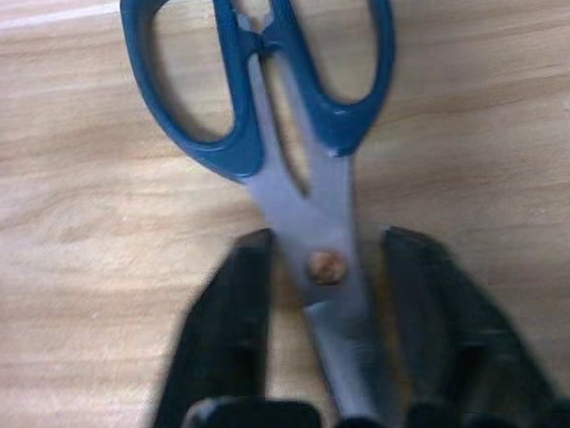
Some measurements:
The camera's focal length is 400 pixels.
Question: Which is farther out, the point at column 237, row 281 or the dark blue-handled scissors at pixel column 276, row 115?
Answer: the dark blue-handled scissors at pixel column 276, row 115

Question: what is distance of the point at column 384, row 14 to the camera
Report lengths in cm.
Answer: 11.7 cm

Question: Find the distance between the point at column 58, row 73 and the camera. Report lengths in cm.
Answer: 13.5 cm

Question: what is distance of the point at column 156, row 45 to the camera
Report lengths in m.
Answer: 0.131 m

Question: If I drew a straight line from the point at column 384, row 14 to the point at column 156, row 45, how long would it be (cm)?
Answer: 7.4 cm

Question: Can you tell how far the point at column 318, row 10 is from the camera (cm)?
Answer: 12.6 cm

